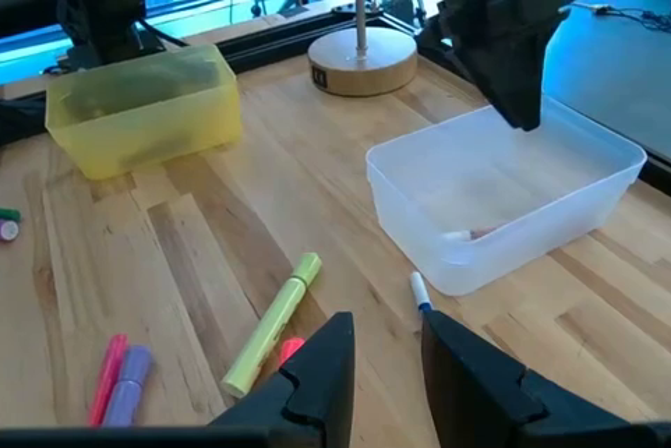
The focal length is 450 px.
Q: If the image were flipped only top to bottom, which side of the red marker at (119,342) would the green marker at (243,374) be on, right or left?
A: right
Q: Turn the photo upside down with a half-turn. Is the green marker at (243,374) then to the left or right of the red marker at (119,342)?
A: left
